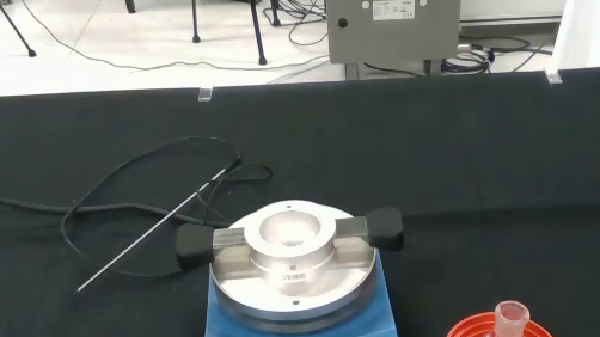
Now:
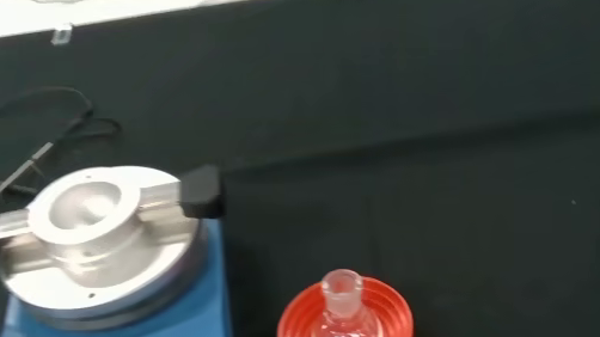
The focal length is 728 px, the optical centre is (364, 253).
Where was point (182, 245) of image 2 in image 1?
[366, 270]
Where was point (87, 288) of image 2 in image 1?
[290, 297]
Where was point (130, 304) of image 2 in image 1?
[324, 313]
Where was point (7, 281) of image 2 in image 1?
[220, 285]
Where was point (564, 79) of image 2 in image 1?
out of view
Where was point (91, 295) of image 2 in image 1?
[295, 302]
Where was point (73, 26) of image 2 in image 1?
[214, 88]
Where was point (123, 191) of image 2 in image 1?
[321, 220]
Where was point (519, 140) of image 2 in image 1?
out of view
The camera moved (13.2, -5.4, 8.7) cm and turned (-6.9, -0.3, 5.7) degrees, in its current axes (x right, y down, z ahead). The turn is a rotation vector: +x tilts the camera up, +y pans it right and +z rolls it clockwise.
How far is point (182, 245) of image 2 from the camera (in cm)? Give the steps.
Same point in image 1: (366, 270)
Lens distortion: small
Without the rotation = (366, 270) rotated by (6.9, 0.3, -5.7) degrees = (367, 182)
Disparity in x = 367 - 182 = 185 px
Pixels from centre = 367 - 364 = 3 px
Depth = (focal length * move right - pixels from centre * move ahead) / disparity = (728 * 13.2 - 3 * 8.7) / 185 = (9609.6 - 26.1) / 185 = 9583.5 / 185 = 51.8 cm
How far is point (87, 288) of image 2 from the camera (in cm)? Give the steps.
Same point in image 1: (290, 297)
Lens distortion: small
Without the rotation = (290, 297) rotated by (6.9, 0.3, -5.7) degrees = (294, 216)
Disparity in x = 294 - 87 = 207 px
Pixels from centre = 294 - 364 = -70 px
Depth = (focal length * move right - pixels from centre * move ahead) / disparity = (728 * 13.2 - (-70) * 8.7) / 207 = (9609.6 - (-609)) / 207 = 10218.6 / 207 = 49.4 cm
